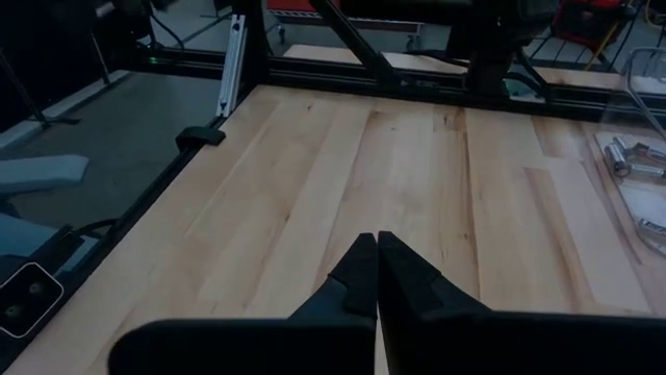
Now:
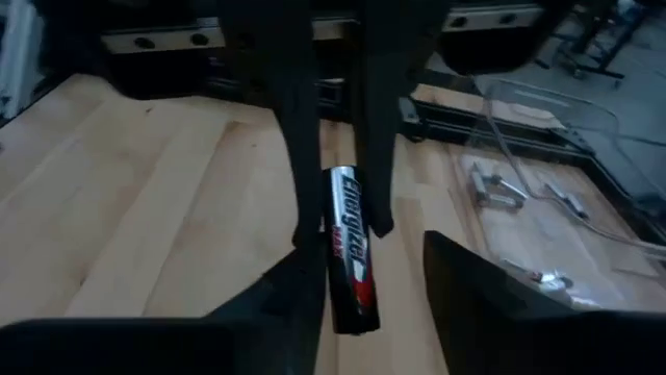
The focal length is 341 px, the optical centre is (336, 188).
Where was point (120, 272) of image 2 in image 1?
[309, 213]
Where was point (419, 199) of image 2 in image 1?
[550, 170]
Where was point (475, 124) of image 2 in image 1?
[609, 100]
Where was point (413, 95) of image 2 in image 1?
[539, 78]
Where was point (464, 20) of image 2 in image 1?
out of view
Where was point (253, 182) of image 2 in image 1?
[395, 156]
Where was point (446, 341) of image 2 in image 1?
on the gripper
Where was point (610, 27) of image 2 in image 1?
out of view
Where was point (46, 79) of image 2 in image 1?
[240, 91]
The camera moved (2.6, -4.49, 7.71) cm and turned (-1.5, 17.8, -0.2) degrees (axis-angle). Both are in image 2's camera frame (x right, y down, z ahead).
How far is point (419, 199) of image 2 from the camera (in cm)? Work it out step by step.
In image 1: (550, 170)
Lens distortion: small
Corrected for the turn = (550, 170) rotated by (1.5, -17.8, 0.2) degrees = (423, 164)
Parallax in y = 164 - 199 = -35 px
Pixels from centre = 164 - 188 = -24 px
Depth = (focal length * move down - pixels from centre * move ahead) / parallax = (341 * (-4.49) - (-24) * 7.71) / (-35) = (-1531.09 - (-185.04)) / (-35) = -1346.05 / (-35) = 38.5 cm
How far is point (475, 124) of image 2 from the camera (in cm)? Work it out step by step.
In image 1: (609, 100)
Lens distortion: small
Corrected for the turn = (609, 100) rotated by (1.5, -17.8, 0.2) degrees = (467, 106)
Parallax in y = 106 - 124 = -18 px
Pixels from centre = 106 - 188 = -82 px
Depth = (focal length * move down - pixels from centre * move ahead) / parallax = (341 * (-4.49) - (-82) * 7.71) / (-18) = (-1531.09 - (-632.22)) / (-18) = -898.87 / (-18) = 49.9 cm
